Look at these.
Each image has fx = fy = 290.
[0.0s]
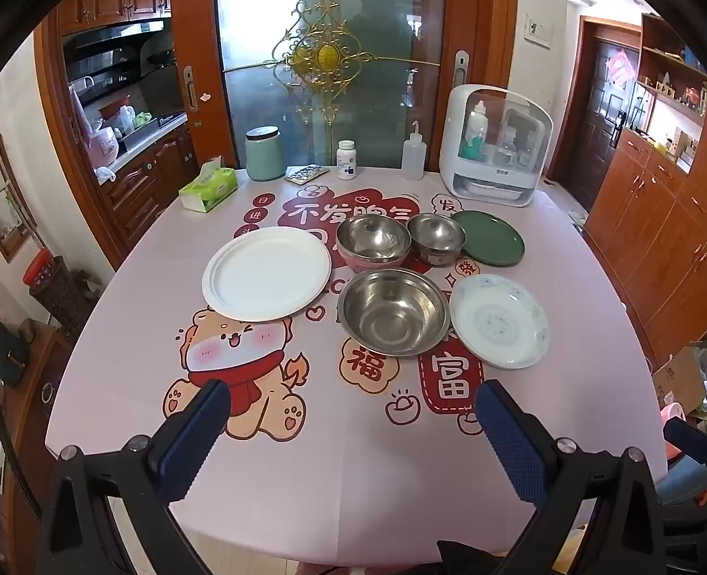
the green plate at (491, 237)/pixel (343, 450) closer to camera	pixel (343, 450)
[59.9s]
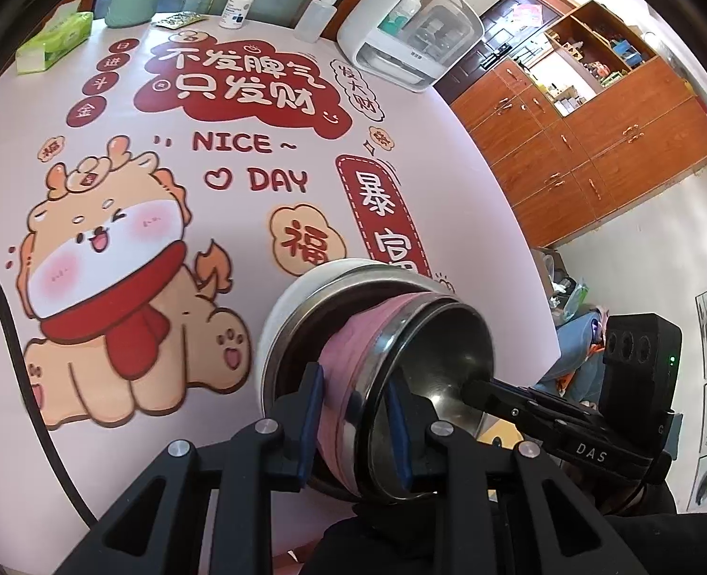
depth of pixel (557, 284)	1495mm
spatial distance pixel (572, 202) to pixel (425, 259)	1715mm
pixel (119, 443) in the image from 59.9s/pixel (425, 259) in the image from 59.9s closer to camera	pixel (119, 443) in the image from 59.9s
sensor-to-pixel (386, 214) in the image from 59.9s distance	362mm
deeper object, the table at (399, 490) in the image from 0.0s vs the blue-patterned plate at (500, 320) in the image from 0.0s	the blue-patterned plate
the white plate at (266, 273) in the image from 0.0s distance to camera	497mm
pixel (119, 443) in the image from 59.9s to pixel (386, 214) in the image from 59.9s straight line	368mm
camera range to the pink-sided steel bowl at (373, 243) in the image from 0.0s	494mm
